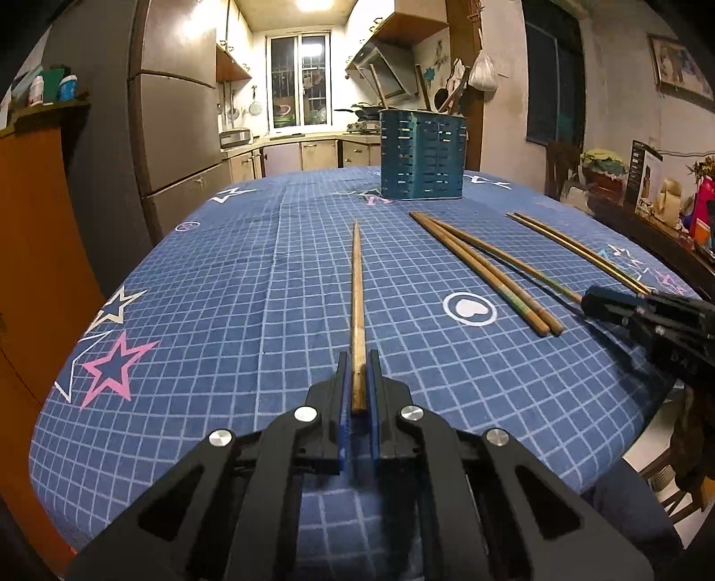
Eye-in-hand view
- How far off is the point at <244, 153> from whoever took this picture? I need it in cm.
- Around 161.7 centimetres.
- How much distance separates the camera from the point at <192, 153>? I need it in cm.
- The point at <192, 153> sits about 69.0 centimetres away.
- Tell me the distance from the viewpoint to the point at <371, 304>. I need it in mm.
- Approximately 177 millimetres.
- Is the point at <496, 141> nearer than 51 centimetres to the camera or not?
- No
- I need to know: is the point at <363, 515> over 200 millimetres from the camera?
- No
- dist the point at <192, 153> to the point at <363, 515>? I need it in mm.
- Around 987 millimetres.
